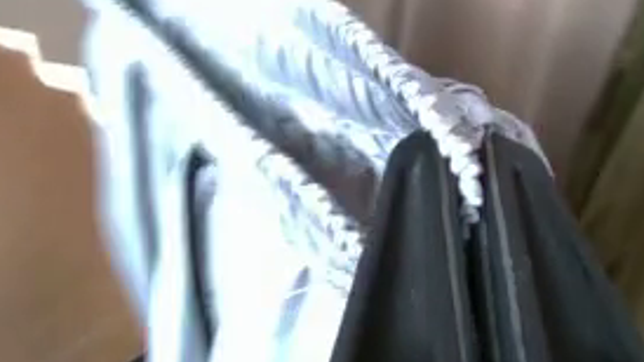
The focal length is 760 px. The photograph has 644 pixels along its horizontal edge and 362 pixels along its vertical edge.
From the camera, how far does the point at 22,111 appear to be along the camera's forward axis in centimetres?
163.9

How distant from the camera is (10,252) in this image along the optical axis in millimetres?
1348

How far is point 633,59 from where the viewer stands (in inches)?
26.90

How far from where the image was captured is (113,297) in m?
1.281

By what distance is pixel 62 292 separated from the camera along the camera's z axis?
1.281 meters

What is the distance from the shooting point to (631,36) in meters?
0.676
